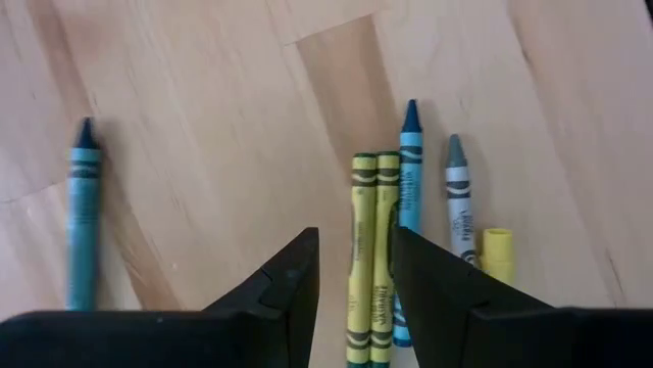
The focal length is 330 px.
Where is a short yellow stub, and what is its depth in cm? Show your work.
Position in the image: (498, 251)
Edges: (479, 257), (513, 257)
Apparent span = 513 - 479 = 34 px
True span ≈ 1.2 cm
Depth = focal length · true span / apparent span = 330 · 1.2 / 34 = 11.6 cm
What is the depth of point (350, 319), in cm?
12.6
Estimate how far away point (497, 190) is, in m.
0.128
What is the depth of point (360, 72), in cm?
12.8
